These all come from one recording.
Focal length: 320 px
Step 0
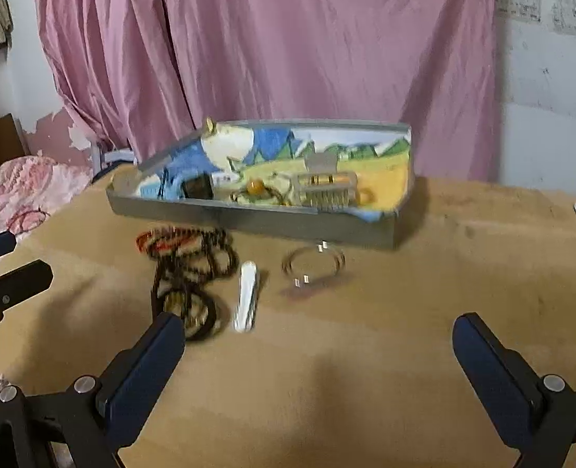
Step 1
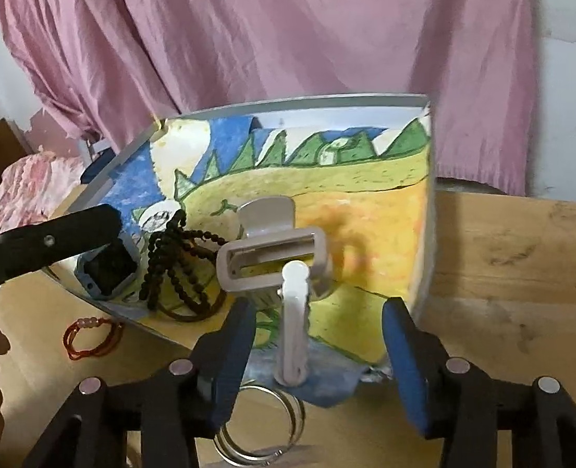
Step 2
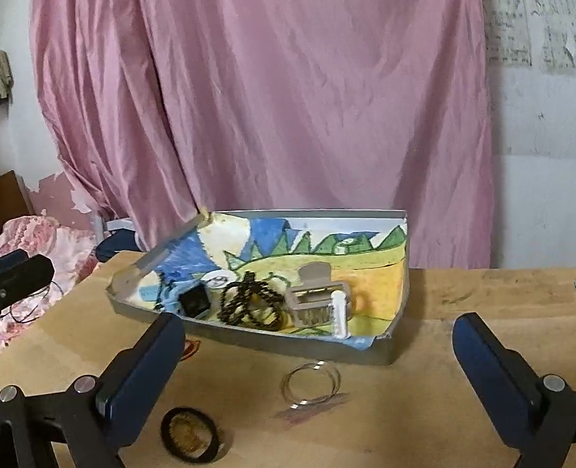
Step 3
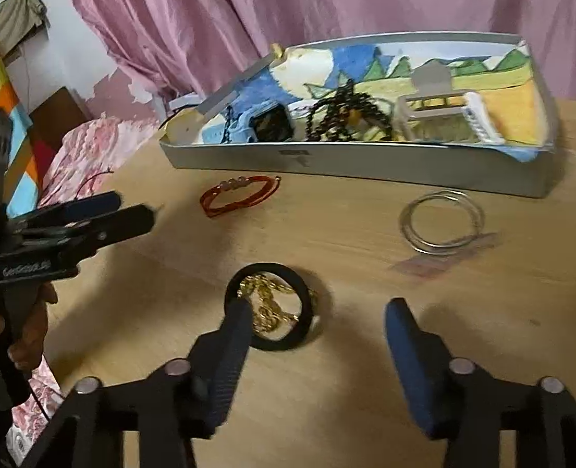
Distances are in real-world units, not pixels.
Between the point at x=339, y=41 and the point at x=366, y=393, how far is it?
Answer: It's about 41 cm.
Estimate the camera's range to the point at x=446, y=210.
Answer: I'd say 17 cm.
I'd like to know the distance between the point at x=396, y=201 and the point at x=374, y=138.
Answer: Straight line: 6 cm.
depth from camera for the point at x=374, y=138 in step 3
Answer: About 23 cm.
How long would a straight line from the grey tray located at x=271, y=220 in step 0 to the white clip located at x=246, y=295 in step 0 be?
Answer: Straight line: 8 cm.
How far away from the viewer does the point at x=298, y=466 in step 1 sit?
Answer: 12 cm.
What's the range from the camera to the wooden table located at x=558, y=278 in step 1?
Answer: It's roughly 14 cm from the lens.
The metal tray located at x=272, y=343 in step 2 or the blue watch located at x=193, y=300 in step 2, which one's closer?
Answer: The metal tray.
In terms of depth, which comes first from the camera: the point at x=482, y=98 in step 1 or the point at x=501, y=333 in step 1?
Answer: the point at x=501, y=333 in step 1
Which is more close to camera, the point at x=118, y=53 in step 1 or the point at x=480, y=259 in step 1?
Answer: The closer one is the point at x=480, y=259 in step 1.
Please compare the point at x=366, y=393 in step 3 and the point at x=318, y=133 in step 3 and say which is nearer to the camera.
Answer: The point at x=366, y=393 in step 3 is closer to the camera.
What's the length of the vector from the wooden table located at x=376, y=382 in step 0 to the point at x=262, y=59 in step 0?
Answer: The distance is about 94 cm.
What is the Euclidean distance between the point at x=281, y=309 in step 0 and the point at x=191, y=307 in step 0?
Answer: Around 7 cm.
